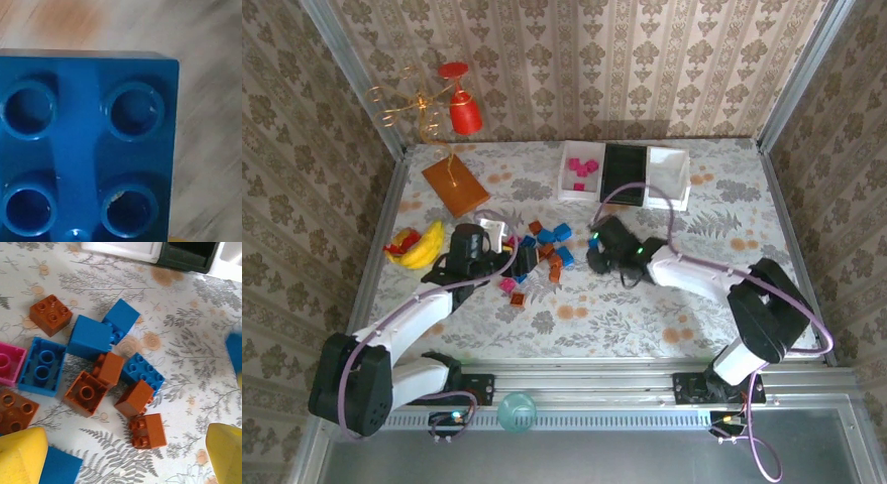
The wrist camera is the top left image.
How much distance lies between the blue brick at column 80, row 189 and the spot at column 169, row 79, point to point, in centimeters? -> 2.2
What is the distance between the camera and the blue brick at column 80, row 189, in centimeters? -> 6.9
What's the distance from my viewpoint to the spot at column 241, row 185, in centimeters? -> 17.2
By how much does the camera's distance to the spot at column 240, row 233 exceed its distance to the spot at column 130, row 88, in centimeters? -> 10.3
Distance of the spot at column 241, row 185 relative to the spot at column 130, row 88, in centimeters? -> 11.8
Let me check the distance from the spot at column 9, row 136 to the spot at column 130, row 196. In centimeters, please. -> 2.2
